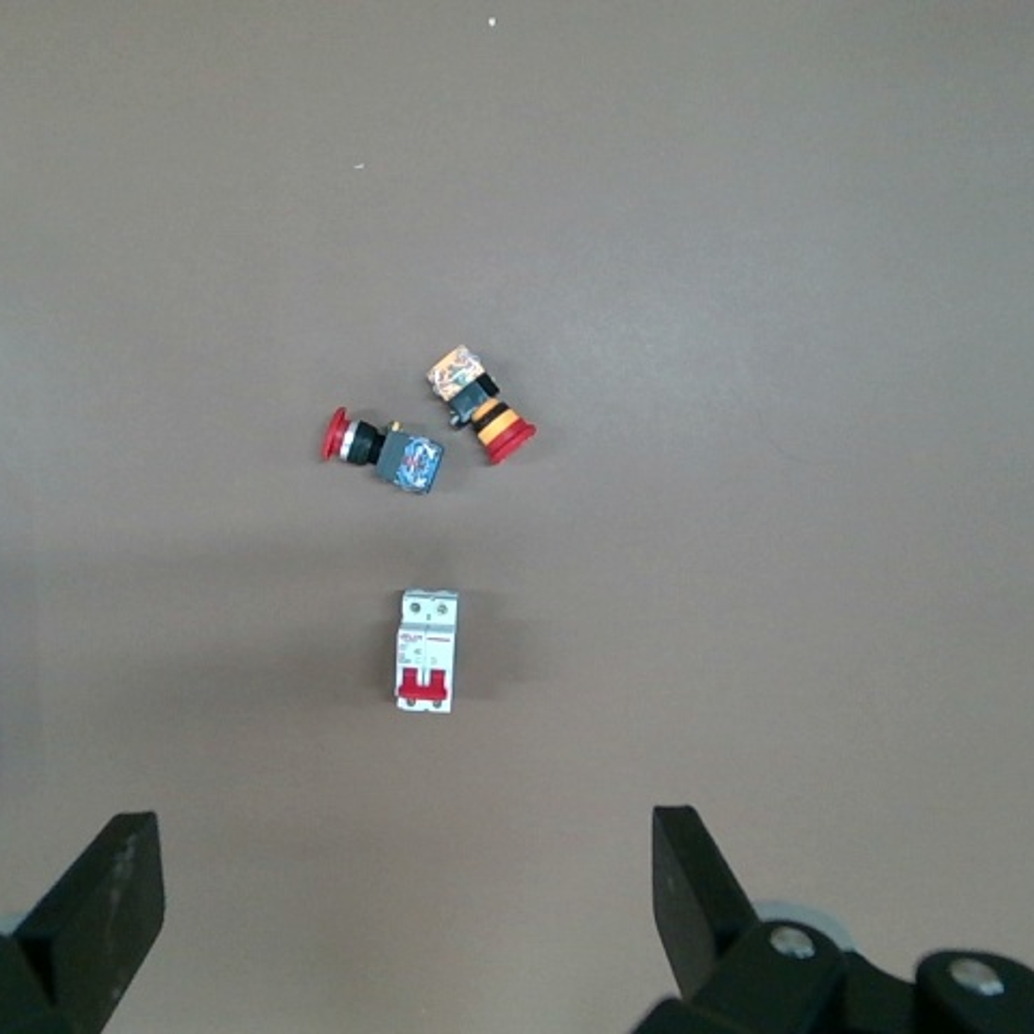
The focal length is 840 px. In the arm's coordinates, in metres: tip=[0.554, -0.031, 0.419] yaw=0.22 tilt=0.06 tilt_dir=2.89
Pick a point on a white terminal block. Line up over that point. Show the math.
White terminal block: pixel (425, 647)
Where the gripper would land: (470, 550)
Offset right in the picture ≈ -0.027 m
Offset up in the picture ≈ -0.053 m
Picture right, in the arm's axes = (cos(yaw), sin(yaw)) = (cos(0.22), sin(0.22)) = (0.976, 0.218)
Picture up, in the arm's axes = (-sin(yaw), cos(yaw)) = (-0.218, 0.976)
Move = offset right * picture right + offset up * picture up = -0.027 * (0.976, 0.218) + (-0.053) * (-0.218, 0.976) = (-0.015, -0.058) m
Target = tip + move = (0.554, -0.031) + (-0.015, -0.058) = (0.539, -0.089) m
Distance to move = sqrt((-0.015)^2 + (-0.058)^2) = 0.060 m
Lined up before moving (within 0.02 m)? 0.060 >= 0.02, so no
